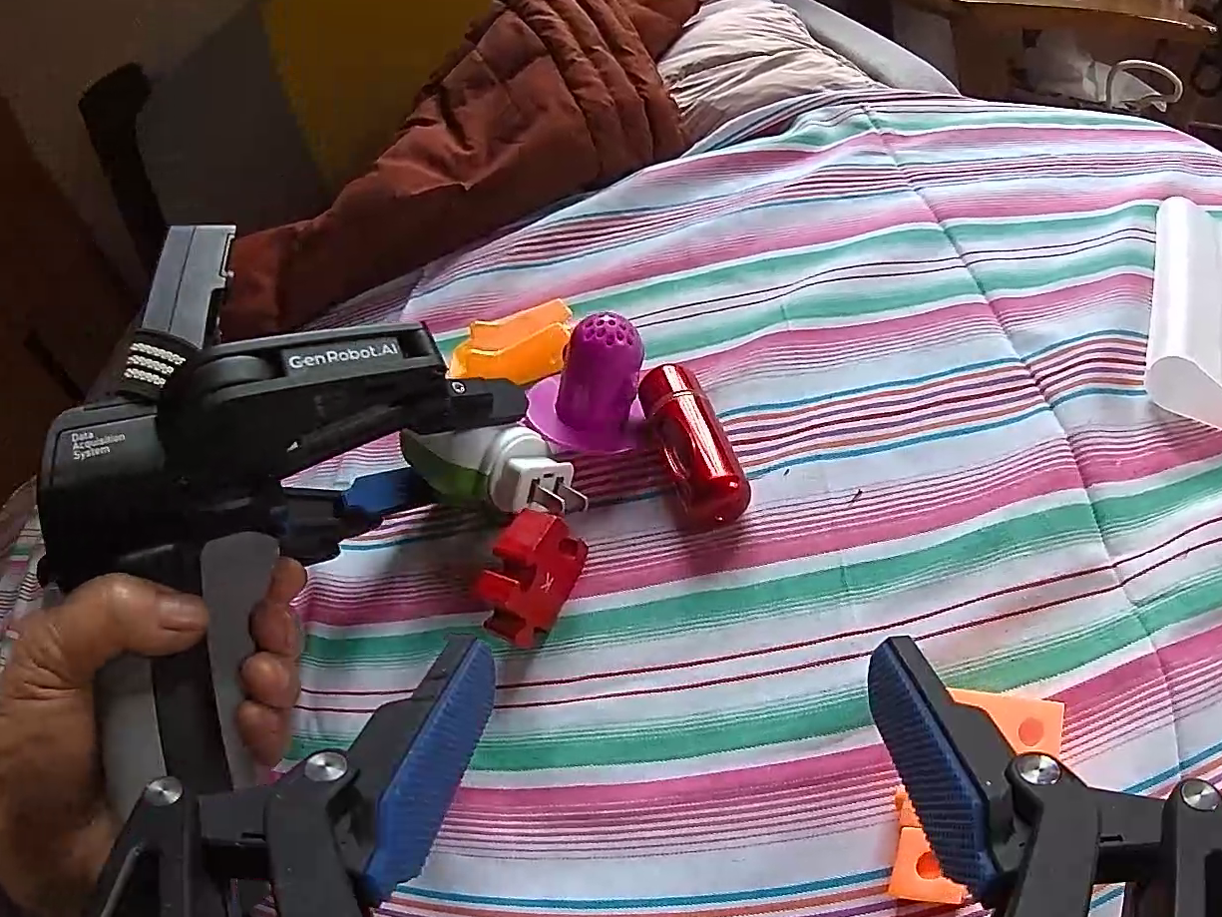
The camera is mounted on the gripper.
- To centre the white tube case seen at (1194, 318) in a zoomed-in view, which direction should the image itself be dragged, left or right?
- Left
- Suppose a robot drags the white tube case seen at (1194, 318) a little to the left. Relative to the image, is that toward the centre or away from the centre?
- Toward the centre
